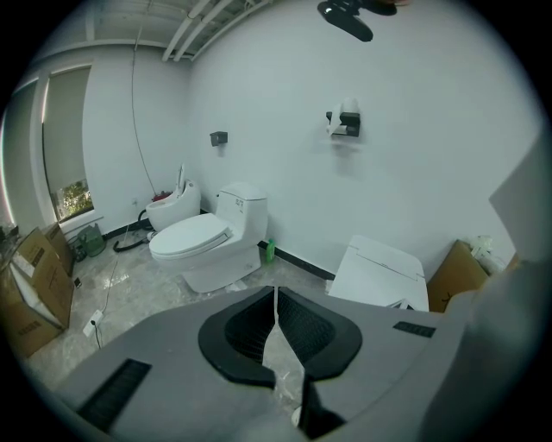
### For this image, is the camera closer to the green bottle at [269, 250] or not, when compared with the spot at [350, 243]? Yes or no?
No

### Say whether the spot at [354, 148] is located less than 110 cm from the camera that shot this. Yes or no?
Yes

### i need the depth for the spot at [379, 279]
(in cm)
Roughly 39.0 cm from the viewpoint.

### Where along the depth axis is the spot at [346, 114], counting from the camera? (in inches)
Estimated at 19.9 in.

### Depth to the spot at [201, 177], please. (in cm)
Approximately 169.3 cm.

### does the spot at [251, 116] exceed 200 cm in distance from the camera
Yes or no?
No

